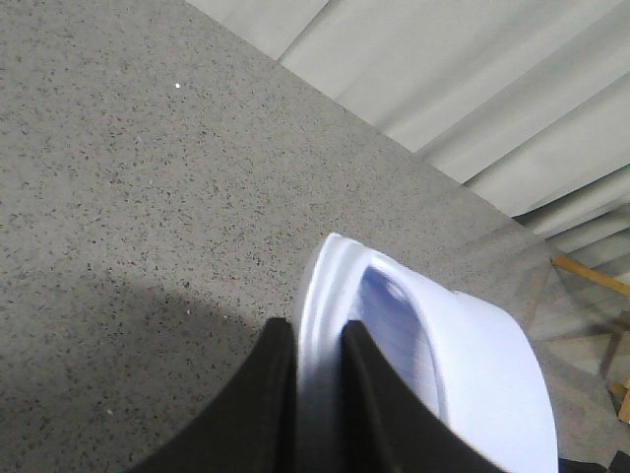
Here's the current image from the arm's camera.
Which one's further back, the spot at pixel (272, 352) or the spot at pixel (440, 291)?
The spot at pixel (440, 291).
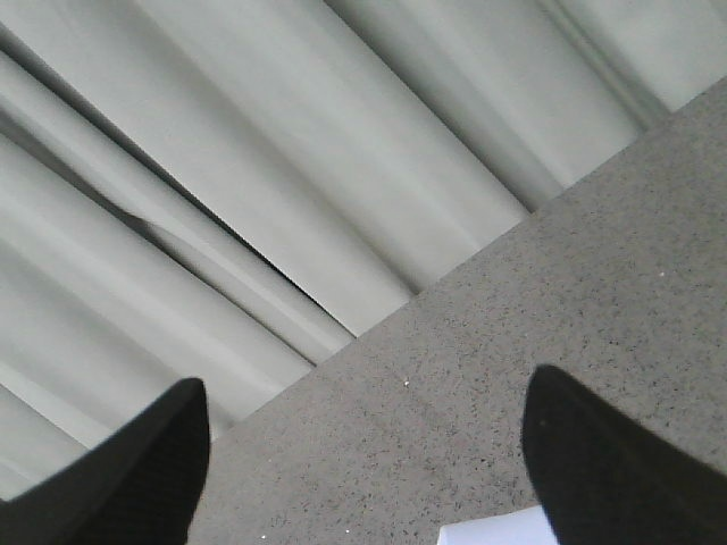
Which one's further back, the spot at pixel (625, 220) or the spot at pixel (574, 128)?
The spot at pixel (574, 128).
